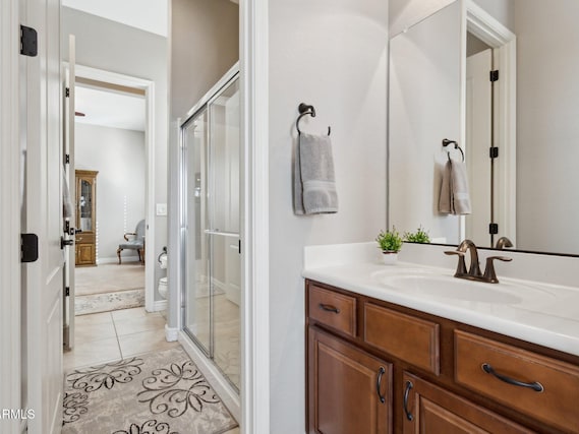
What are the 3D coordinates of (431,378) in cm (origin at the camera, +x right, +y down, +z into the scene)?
(42, 48, 95)

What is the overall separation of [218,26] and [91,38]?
151 centimetres

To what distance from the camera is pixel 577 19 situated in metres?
1.10

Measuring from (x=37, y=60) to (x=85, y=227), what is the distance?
6.53 metres

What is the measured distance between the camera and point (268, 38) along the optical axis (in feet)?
4.46

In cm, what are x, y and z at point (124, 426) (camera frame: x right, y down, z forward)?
(-84, 107, 162)

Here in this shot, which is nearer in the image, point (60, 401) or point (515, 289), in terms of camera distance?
point (515, 289)

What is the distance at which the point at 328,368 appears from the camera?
1321mm

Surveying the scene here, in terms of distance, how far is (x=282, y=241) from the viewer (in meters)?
1.41

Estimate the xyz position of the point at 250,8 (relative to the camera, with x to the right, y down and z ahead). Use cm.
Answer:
(-16, -88, 134)

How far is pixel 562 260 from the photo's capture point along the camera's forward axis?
3.66 feet

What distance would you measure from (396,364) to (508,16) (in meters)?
1.41

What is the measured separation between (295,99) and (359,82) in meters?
0.43

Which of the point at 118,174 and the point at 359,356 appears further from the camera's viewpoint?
the point at 118,174

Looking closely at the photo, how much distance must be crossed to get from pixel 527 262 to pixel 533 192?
0.27 meters

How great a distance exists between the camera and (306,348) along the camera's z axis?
144 centimetres

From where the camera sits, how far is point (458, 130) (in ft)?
4.83

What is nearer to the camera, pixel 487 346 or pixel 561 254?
pixel 487 346

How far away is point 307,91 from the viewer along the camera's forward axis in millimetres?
1473

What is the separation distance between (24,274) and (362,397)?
1193 mm

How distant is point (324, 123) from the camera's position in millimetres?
1527

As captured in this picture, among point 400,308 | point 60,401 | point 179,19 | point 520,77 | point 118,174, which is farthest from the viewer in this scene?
point 118,174

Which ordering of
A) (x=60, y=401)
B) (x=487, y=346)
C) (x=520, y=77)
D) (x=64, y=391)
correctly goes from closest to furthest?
(x=487, y=346)
(x=520, y=77)
(x=60, y=401)
(x=64, y=391)
